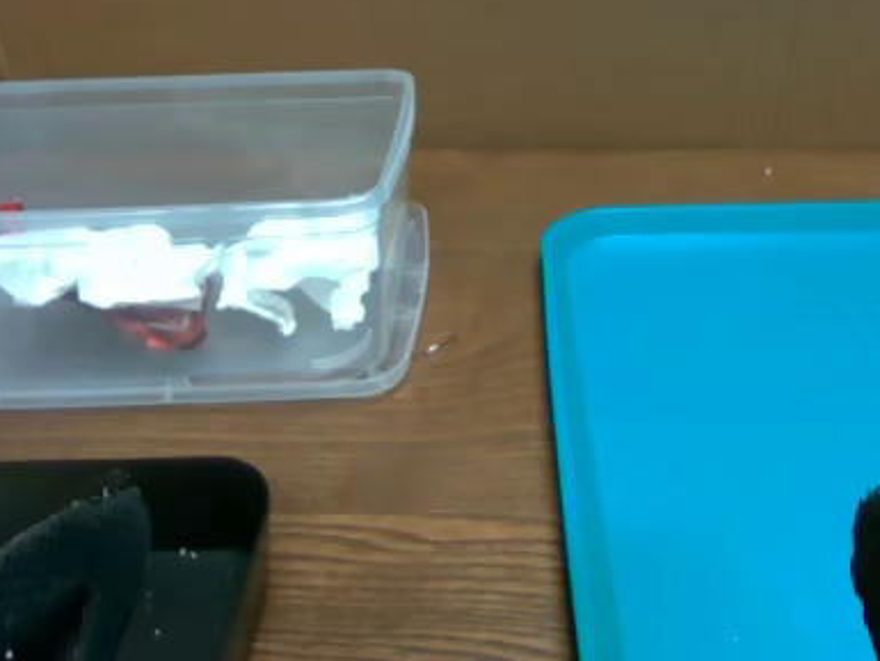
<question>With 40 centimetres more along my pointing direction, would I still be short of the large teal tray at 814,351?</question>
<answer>No</answer>
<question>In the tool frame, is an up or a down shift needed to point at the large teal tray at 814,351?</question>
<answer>Down</answer>
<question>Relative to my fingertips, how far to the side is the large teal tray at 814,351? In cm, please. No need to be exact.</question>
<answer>Right by 16 centimetres</answer>
